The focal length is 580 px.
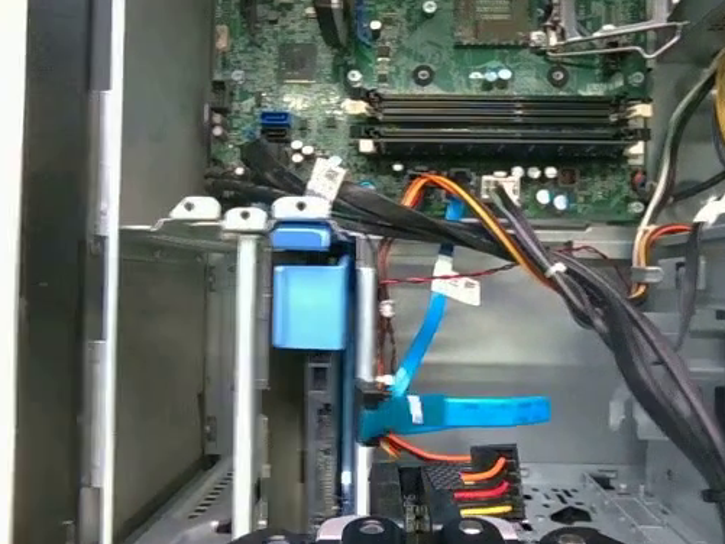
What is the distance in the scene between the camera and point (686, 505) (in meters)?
0.276

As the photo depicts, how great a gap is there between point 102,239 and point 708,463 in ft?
0.723

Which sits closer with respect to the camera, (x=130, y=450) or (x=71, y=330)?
(x=71, y=330)

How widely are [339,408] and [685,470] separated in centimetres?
19.6

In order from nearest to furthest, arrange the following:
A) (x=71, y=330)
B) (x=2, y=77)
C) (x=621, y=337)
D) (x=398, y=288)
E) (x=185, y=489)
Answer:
(x=71, y=330) < (x=621, y=337) < (x=185, y=489) < (x=398, y=288) < (x=2, y=77)

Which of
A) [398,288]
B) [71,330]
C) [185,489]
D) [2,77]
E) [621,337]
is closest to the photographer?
[71,330]

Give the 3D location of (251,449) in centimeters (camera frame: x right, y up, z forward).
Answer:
(-3.6, -5.8, 18.7)

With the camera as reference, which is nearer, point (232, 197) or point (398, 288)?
point (232, 197)

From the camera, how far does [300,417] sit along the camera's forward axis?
7.43 inches

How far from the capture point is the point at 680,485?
282 millimetres

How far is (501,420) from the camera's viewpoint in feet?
0.530

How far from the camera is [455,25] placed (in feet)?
1.057

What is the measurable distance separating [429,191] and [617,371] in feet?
0.508

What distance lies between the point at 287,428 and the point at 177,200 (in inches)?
5.53

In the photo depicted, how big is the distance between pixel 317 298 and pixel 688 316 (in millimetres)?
167

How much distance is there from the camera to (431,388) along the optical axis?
33.8cm

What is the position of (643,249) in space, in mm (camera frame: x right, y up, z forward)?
(146, 12, 294)

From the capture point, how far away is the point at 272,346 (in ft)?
0.619

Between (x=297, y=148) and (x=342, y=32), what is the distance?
6.6 centimetres

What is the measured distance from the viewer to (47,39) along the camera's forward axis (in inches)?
6.76

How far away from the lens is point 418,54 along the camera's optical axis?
32.5 centimetres

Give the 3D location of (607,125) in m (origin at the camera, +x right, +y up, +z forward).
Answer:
(0.132, 0.079, 0.306)

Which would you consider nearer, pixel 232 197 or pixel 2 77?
pixel 232 197
